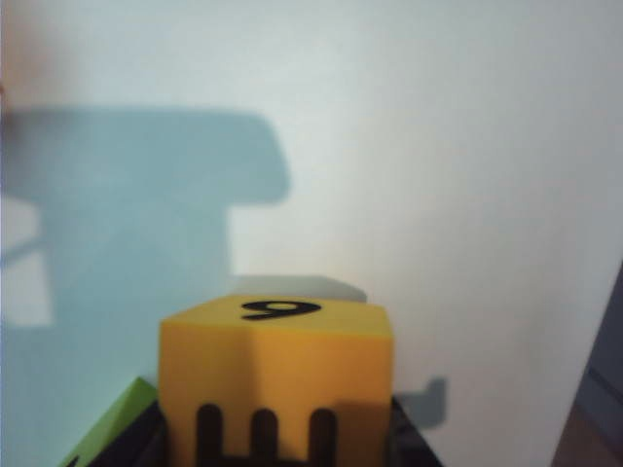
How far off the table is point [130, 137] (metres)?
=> 0.000 m
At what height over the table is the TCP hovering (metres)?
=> 0.052 m
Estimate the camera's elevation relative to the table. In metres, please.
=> 0.136 m
